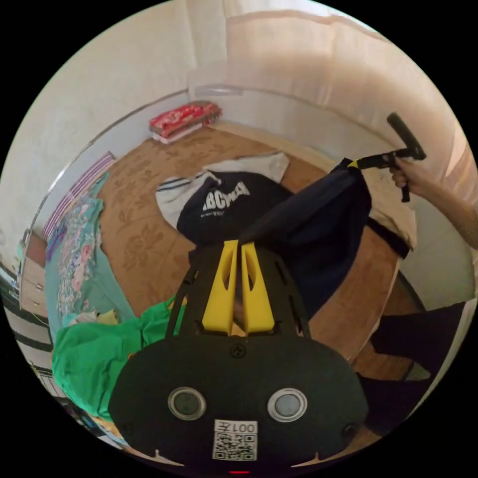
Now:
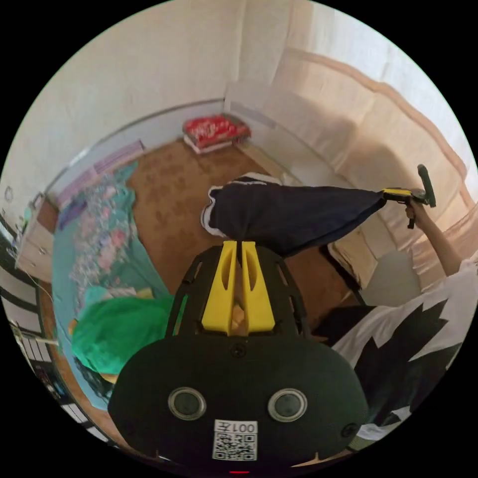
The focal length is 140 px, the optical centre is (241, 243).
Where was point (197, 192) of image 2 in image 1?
[163, 178]
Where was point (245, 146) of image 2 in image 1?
[217, 124]
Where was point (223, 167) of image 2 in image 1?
[193, 146]
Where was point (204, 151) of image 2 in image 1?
[172, 139]
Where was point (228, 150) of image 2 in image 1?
[198, 131]
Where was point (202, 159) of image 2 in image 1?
[170, 147]
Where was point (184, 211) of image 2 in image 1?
[148, 202]
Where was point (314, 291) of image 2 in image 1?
[355, 270]
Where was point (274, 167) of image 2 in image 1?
[250, 131]
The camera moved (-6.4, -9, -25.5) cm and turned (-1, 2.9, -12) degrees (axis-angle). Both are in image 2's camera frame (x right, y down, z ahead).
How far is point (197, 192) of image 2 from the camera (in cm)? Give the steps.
Match in image 1: (163, 178)
Lens distortion: too large to triangulate
Estimated depth ≈ 81.8 cm
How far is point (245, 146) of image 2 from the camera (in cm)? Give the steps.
Match in image 1: (217, 124)
Lens distortion: too large to triangulate
Estimated depth ≈ 105.8 cm
